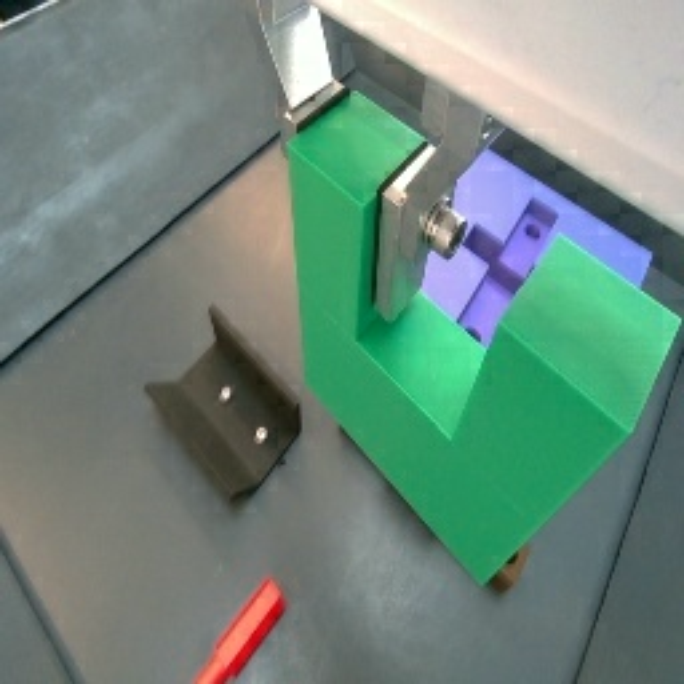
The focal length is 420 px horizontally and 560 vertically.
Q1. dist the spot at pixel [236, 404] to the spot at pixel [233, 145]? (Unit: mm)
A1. 291

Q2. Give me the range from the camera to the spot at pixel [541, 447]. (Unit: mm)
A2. 105

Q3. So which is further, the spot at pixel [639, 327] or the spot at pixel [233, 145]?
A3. spot at pixel [233, 145]

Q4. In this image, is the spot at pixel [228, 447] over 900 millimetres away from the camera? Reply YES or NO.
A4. NO.

